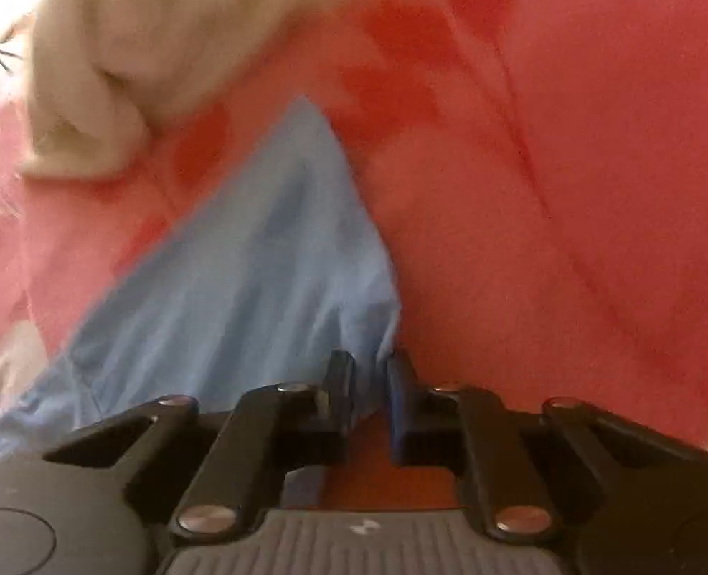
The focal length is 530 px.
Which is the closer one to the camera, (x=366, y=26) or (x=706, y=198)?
(x=706, y=198)

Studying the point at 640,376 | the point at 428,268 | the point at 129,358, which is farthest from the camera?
the point at 129,358

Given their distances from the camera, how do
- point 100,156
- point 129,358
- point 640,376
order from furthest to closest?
point 100,156 > point 129,358 > point 640,376

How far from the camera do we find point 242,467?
74 mm

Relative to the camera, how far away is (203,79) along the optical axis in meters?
0.297

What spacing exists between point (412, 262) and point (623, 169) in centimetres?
8.5

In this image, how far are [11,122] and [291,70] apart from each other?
15.09 inches

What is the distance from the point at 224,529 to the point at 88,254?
0.299m

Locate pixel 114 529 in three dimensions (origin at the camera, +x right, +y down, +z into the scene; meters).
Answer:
(-0.028, 0.029, 0.054)

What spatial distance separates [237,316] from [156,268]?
0.224 ft

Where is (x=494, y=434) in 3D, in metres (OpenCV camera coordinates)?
(0.023, 0.025, 0.085)

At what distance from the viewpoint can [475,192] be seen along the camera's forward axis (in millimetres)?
195

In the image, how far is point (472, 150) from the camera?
0.663ft

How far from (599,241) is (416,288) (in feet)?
0.221

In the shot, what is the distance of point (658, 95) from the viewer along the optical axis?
0.170m

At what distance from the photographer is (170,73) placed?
0.291 m

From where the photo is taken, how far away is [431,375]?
0.181 meters

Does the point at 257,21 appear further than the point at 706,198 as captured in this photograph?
Yes

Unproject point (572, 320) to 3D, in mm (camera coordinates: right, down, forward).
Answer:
(70, 12, 163)

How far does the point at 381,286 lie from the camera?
18.6cm

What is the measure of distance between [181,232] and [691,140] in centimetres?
23.1

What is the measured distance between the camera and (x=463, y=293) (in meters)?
0.184

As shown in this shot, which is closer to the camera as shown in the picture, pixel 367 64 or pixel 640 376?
pixel 640 376
